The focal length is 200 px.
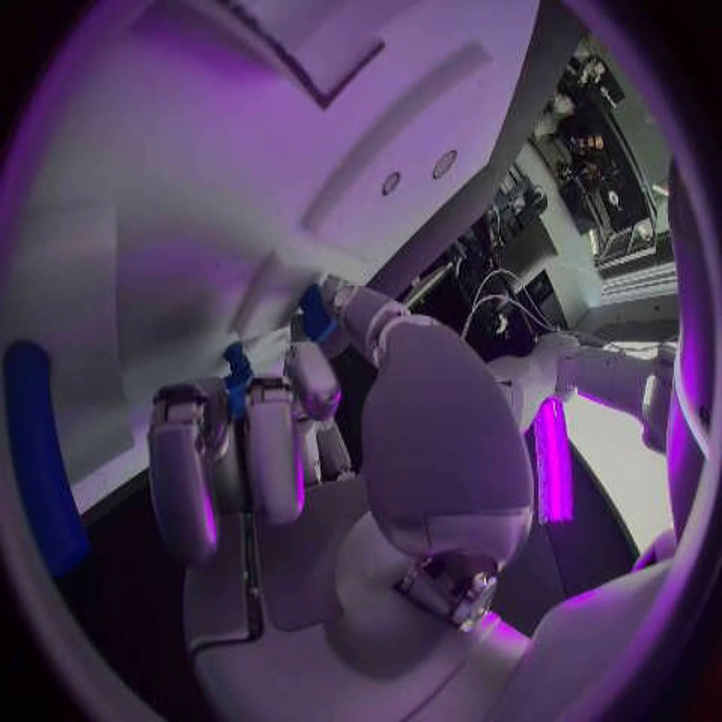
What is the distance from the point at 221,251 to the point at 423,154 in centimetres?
10.3

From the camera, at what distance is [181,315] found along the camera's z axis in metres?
0.065

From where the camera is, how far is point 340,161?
0.065m

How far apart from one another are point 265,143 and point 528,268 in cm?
158.3

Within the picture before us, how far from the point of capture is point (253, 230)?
6.4cm

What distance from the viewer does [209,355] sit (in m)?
0.104

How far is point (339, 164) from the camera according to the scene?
6.6 cm

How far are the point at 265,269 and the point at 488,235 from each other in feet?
2.634

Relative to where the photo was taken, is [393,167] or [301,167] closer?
[301,167]

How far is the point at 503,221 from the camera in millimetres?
1018

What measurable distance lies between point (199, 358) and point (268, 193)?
0.278 ft

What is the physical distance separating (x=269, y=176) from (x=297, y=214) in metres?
0.023

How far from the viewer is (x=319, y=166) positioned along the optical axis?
0.202 ft

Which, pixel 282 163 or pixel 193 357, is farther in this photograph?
pixel 193 357

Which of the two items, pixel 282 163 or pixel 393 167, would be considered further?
pixel 393 167

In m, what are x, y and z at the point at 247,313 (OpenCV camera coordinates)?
(-0.058, -0.021, 0.101)

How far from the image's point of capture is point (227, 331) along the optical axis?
0.103 metres

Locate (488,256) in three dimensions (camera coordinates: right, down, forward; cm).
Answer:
(51.2, -32.5, 64.7)

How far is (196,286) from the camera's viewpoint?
0.062m

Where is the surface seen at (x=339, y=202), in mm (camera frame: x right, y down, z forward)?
(-7, -56, 79)

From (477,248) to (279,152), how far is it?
33.96 inches
